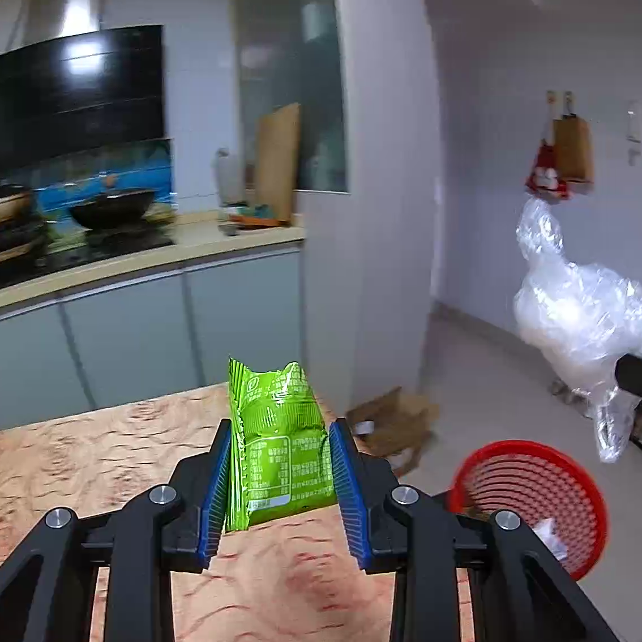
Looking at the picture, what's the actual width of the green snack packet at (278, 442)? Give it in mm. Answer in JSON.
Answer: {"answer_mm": 30}
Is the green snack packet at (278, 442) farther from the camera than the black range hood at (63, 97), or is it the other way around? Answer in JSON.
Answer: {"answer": "black range hood"}
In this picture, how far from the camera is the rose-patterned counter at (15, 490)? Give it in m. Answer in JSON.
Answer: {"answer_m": 0.297}
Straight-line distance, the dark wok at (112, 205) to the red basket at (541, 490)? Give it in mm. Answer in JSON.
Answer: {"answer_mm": 1163}
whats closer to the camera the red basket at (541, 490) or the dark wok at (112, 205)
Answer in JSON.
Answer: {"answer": "red basket"}
